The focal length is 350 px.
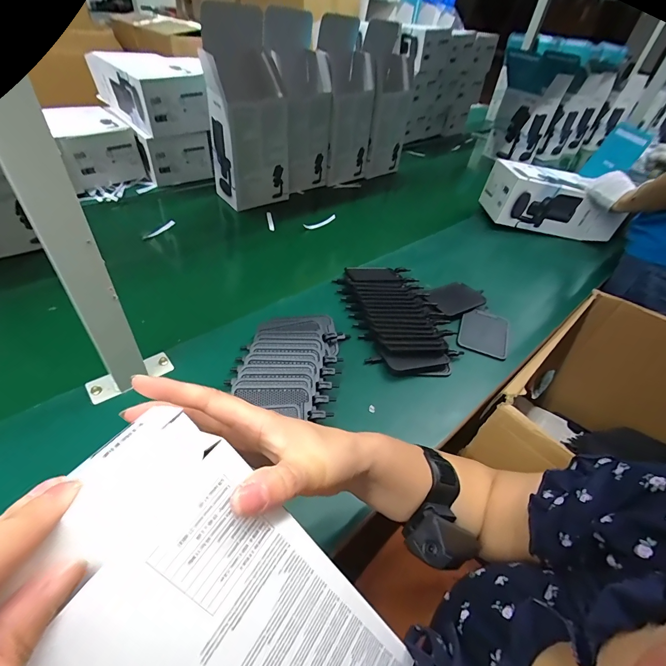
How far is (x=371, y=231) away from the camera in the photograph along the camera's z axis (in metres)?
1.204

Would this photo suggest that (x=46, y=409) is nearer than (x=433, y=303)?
Yes

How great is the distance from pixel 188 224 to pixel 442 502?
889mm

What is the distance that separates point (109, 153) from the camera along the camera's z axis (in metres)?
0.823

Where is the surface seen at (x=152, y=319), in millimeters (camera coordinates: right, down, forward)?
(-510, -37, 991)

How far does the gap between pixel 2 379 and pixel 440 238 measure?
924 millimetres

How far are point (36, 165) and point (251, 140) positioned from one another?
1.894ft

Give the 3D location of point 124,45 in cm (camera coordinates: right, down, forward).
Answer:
(-99.3, -137.3, 167.1)

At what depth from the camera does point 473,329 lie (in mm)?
595

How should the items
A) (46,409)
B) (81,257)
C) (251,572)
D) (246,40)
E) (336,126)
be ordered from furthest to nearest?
(336,126) → (246,40) → (46,409) → (81,257) → (251,572)

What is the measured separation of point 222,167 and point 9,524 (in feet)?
2.807

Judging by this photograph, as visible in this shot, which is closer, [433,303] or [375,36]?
[433,303]

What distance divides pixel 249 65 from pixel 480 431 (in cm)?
89.1

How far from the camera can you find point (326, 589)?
8.03 inches

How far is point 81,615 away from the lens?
130mm

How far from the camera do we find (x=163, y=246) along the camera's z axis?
937mm

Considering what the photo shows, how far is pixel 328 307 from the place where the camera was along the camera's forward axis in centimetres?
62.7

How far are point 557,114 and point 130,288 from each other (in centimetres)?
152.1

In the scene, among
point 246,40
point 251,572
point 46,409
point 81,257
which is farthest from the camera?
point 246,40

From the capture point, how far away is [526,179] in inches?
32.29

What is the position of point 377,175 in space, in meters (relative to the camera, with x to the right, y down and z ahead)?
(0.140, -0.501, 1.110)

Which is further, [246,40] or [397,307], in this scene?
[246,40]

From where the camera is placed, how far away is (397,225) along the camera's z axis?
4.097ft
